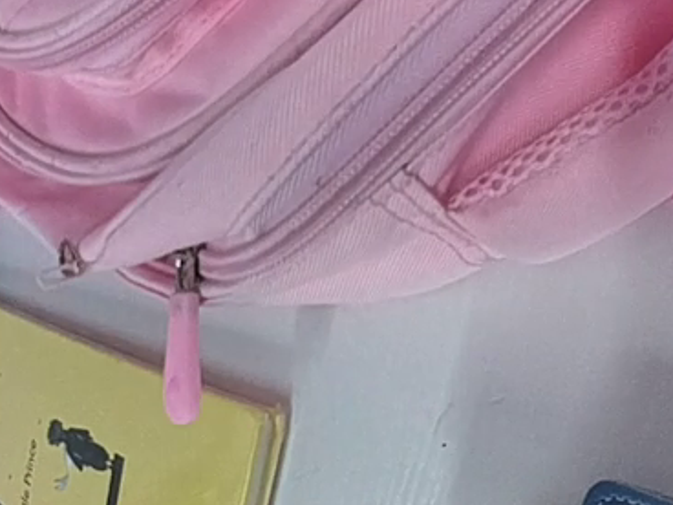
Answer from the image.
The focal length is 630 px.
Query: What depth would a depth sensor at the camera report for the bag at pixel [342, 30]? Use a full sentence.
Result: The depth of the bag at pixel [342, 30] is 4.8 inches.
Query: Between the spot at [608, 434] and the spot at [282, 357], which is nearer the lens? Use a full sentence.
Result: The spot at [282, 357] and the spot at [608, 434] differ in depth, and the closer of them is the spot at [608, 434].
Query: Does the spot at [456, 70] or the spot at [231, 423] sit farther from the camera? Use a full sentence.
Result: In terms of distance to the camera, between the spot at [456, 70] and the spot at [231, 423] the larger belongs to the spot at [231, 423].
